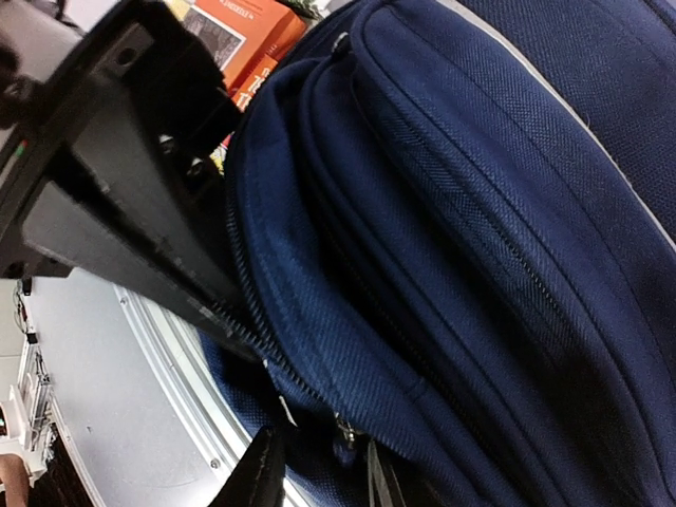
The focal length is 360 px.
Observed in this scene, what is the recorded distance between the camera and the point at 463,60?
0.297 feet

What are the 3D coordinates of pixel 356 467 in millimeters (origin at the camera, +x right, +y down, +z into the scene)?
(7, 57, 85)

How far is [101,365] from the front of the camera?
1.546 feet

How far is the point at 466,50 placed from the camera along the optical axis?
9.0 cm

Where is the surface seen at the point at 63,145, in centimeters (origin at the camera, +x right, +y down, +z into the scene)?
(-7.1, -2.9, 7.7)

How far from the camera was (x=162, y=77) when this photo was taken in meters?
0.107

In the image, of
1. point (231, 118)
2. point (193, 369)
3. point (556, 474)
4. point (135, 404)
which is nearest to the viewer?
point (556, 474)

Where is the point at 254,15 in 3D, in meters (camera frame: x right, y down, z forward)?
(-0.081, -0.253, 0.323)

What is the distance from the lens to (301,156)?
9.9cm

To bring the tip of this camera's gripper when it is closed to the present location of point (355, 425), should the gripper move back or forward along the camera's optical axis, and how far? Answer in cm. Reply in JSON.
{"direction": "back", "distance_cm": 2.0}

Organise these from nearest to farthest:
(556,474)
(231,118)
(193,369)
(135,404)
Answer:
(556,474)
(231,118)
(193,369)
(135,404)

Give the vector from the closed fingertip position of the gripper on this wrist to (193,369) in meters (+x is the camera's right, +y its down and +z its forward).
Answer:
(-0.150, 0.073, 0.269)

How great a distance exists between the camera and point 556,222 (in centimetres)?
7.7

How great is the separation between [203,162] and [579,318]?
0.400 feet

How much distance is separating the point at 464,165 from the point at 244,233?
0.055 m

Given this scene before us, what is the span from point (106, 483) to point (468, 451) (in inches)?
27.85

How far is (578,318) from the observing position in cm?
7.0

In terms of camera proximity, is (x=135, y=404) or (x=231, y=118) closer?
(x=231, y=118)

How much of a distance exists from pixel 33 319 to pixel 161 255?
912 mm

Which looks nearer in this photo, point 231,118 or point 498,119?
point 498,119

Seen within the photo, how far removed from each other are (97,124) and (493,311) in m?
0.110

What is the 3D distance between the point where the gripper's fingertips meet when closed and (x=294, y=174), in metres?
0.074

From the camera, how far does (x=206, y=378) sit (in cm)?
35.4

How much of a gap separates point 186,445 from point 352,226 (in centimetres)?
39.9

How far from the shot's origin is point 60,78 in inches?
3.04

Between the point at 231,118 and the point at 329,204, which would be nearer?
the point at 329,204

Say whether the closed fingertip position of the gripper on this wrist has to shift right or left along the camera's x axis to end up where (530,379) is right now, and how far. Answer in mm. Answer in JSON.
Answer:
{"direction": "right", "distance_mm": 48}
